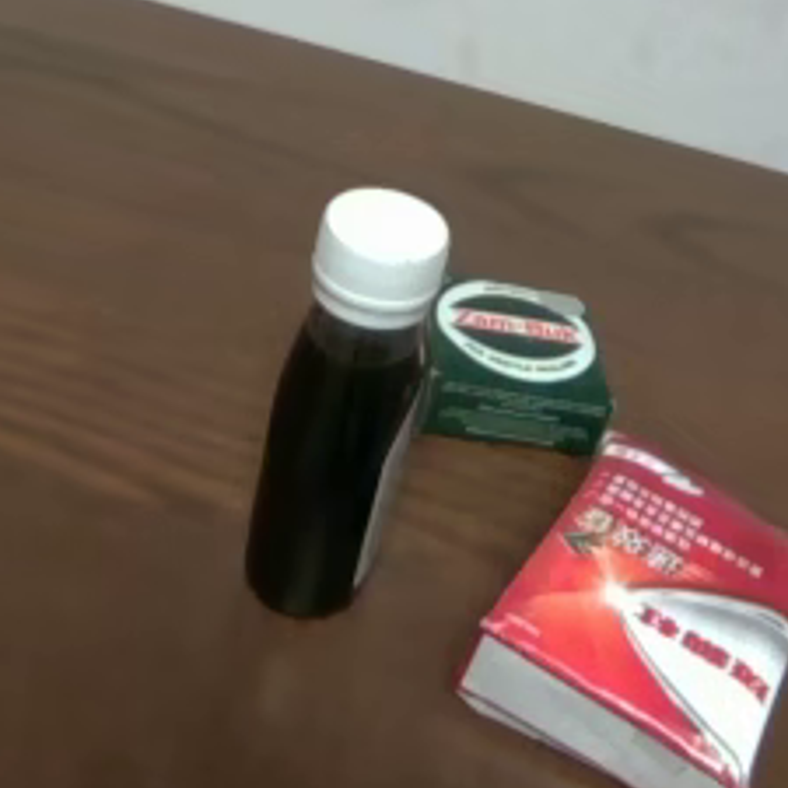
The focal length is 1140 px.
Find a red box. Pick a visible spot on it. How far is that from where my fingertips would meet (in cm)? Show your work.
Where the fingertips would meet: pixel (436, 664), depth ≈ 9.5 cm
Red box: pixel (628, 663), depth ≈ 26.8 cm
Ahead = object depth - fingertip depth = 26.8 - 9.5 = 17.3 cm
Right of the fingertips ≈ 4.4 cm
Down from the fingertips ≈ 6.1 cm
Total distance = sqrt(ahead^2 + right^2 + down^2) = sqrt(17.3^2 + 4.4^2 + 6.1^2) = 18.9 cm
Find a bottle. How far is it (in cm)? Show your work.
Location: (341, 429)
Opposite edges: (277, 387), (413, 421)
Size in the image = sqrt((413 - 277)^2 + (421 - 387)^2) = 140 px
True size ≈ 3.4 cm
Distance = focal length * true size / size in the image = 1140 * 3.4 / 140 = 27.7 cm
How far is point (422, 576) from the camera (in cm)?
32.4
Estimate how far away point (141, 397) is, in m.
0.36
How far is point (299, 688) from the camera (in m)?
0.28
